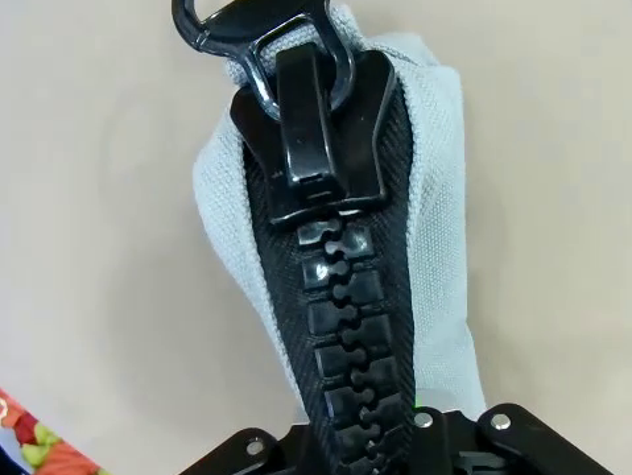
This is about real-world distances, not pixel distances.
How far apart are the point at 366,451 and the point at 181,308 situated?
123 millimetres

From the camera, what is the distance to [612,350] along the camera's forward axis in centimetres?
19.4

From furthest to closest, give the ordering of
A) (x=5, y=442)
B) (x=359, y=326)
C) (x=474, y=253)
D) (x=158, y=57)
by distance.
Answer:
(x=5, y=442)
(x=474, y=253)
(x=158, y=57)
(x=359, y=326)

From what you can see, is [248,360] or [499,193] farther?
[248,360]

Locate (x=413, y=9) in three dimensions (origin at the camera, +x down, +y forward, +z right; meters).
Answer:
(-0.078, 0.149, 0.033)

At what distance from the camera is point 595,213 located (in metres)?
0.171

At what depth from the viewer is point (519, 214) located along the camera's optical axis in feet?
0.567

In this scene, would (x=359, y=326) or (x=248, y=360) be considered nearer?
(x=359, y=326)

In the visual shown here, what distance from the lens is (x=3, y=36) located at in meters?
0.153

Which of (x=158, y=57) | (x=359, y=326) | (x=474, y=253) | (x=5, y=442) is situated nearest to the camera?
(x=359, y=326)

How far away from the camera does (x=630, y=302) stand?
0.185 metres

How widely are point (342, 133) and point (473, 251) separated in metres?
0.106

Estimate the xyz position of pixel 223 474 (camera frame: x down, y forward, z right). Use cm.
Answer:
(4.9, 9.0, -1.9)

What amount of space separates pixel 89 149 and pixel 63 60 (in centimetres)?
3.7

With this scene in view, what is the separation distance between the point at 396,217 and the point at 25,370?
21.2 cm

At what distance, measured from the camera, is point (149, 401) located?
20.7 cm

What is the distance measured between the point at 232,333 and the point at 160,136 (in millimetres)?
84

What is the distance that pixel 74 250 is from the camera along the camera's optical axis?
0.183 metres

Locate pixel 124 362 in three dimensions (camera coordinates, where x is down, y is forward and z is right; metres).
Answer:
(0.056, 0.200, -0.087)

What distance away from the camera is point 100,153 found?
0.169m

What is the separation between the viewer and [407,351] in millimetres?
89

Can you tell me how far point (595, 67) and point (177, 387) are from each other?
0.723ft

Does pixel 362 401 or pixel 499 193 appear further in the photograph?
pixel 499 193
